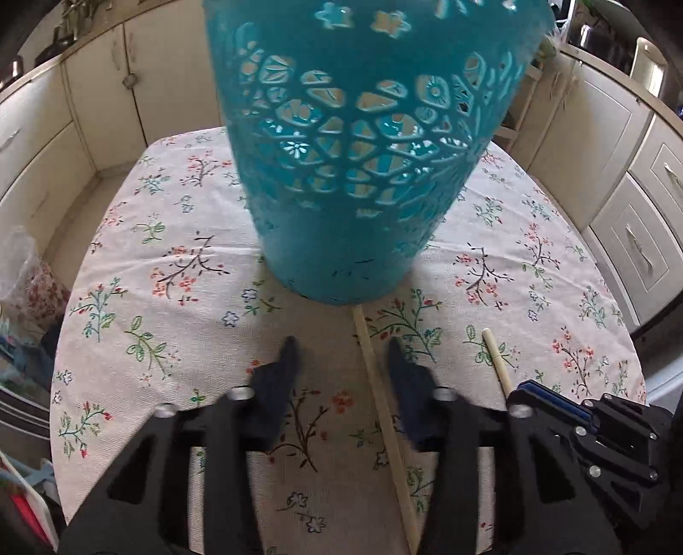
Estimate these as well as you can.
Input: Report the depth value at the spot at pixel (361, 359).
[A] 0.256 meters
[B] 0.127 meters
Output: [B]
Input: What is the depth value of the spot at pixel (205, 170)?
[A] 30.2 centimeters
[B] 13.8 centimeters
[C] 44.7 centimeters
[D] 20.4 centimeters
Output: [D]
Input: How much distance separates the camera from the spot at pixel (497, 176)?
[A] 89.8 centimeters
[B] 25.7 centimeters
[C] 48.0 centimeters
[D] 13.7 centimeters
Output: [B]
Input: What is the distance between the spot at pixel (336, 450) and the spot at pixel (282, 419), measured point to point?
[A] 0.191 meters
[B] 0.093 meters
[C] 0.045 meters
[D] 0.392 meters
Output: [C]
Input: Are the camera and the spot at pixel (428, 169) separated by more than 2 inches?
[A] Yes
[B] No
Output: [A]
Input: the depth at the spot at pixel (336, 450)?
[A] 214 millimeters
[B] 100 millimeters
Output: [B]
